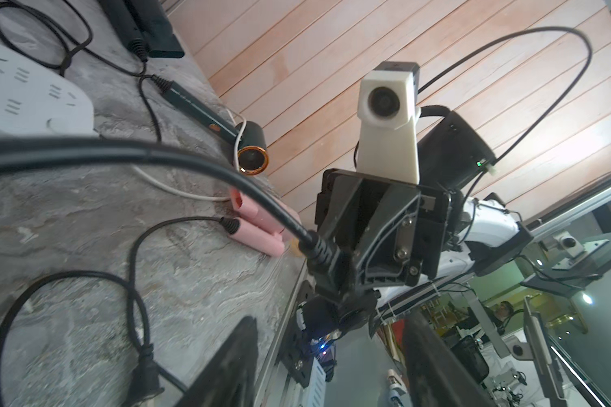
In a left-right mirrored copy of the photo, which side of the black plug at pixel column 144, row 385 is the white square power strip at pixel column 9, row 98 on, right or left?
Right
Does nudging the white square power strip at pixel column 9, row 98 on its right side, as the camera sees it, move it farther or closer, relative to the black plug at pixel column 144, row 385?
Farther
